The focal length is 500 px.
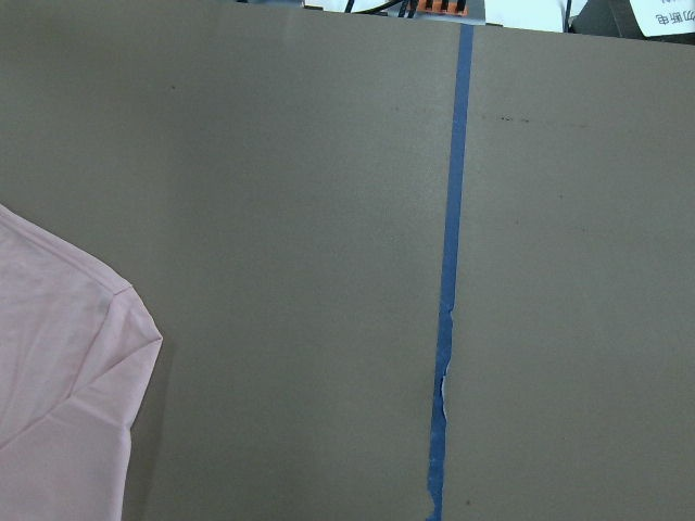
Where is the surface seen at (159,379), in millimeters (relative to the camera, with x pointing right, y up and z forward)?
(-125, -80, 332)

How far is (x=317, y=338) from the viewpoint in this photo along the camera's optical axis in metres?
0.338

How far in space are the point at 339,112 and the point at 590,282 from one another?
21.7cm

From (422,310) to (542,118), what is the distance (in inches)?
6.81

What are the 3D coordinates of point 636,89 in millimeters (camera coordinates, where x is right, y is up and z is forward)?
(221, 130, 384)

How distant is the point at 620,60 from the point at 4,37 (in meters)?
0.478

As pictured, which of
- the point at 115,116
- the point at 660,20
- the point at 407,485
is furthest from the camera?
the point at 660,20

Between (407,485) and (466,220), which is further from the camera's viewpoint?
(466,220)

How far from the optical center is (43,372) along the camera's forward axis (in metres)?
0.330

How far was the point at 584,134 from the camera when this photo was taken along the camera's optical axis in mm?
375

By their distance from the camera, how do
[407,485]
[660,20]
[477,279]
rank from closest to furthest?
1. [407,485]
2. [477,279]
3. [660,20]

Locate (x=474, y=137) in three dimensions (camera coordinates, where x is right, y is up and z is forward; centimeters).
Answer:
(9.3, 9.0, 37.3)

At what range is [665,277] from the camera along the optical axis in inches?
13.83

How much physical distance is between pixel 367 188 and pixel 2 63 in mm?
296

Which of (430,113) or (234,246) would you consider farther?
(430,113)

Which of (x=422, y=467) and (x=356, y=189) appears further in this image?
(x=356, y=189)

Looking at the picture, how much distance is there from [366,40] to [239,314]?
230 mm

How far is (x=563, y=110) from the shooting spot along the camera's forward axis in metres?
0.379

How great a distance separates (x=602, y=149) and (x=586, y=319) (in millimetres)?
129

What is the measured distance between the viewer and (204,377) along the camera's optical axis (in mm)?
332

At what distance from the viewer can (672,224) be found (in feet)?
1.181

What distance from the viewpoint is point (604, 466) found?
0.322m

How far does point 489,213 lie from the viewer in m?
0.360
